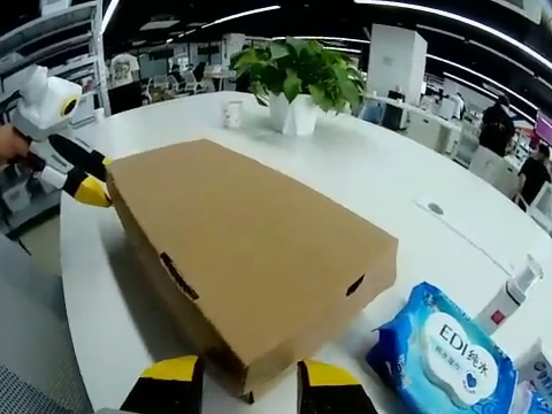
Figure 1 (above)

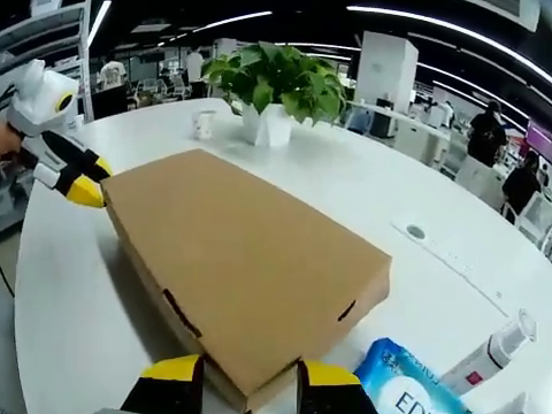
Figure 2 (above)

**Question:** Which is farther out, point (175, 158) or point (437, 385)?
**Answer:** As for point (175, 158) and point (437, 385), the farther away is point (175, 158).

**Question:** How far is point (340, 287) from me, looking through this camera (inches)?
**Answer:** Point (340, 287) has a depth from the camera of 5.6in.

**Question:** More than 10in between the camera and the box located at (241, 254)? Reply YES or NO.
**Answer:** NO

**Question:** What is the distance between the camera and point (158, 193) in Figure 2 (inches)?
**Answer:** Measured from the camera, point (158, 193) in Figure 2 is 8.5in away.

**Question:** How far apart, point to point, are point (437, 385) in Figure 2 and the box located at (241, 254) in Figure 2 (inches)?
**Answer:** The real-world distance between point (437, 385) in Figure 2 and the box located at (241, 254) in Figure 2 is approximately 8.0in.

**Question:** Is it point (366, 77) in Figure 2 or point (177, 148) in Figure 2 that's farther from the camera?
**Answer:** Comparing point (366, 77) in Figure 2 with point (177, 148) in Figure 2, the object at greater depth is point (366, 77) in Figure 2.

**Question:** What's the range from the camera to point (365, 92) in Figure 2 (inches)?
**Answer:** From the lens, point (365, 92) in Figure 2 is about 186.2in away.

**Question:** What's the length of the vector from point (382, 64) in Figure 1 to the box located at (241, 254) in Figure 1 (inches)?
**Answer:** In the real scene, point (382, 64) in Figure 1 and the box located at (241, 254) in Figure 1 are separated by 227.6in, point to point.

